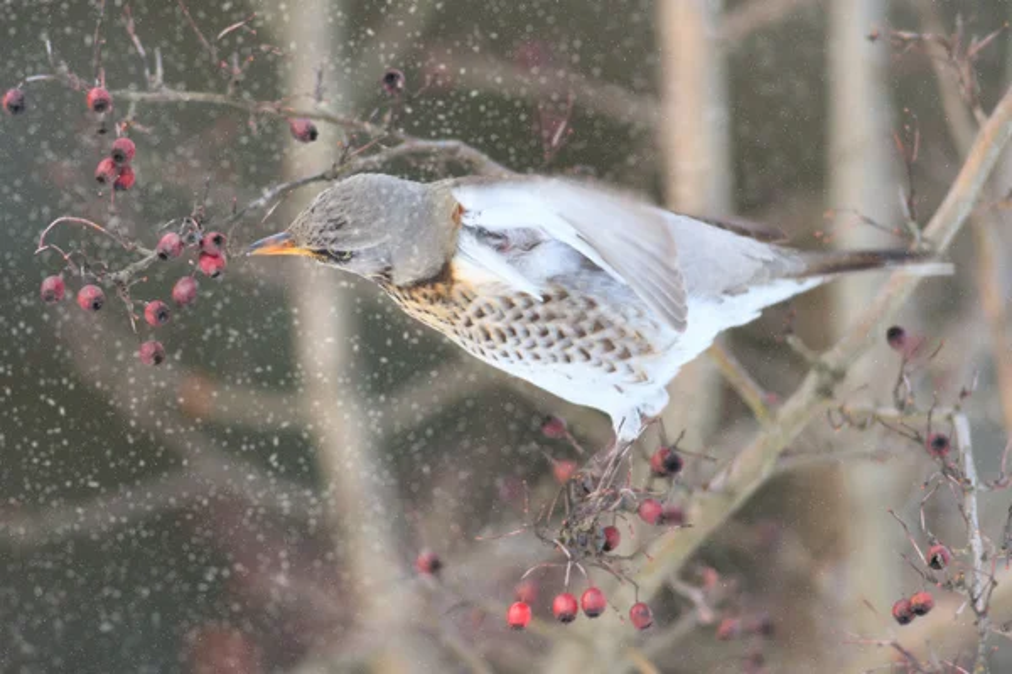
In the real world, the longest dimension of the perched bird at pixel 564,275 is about 24.8 centimetres.
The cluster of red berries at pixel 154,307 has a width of 6.4 centimetres.
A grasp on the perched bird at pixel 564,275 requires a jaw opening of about 7.4 centimetres.
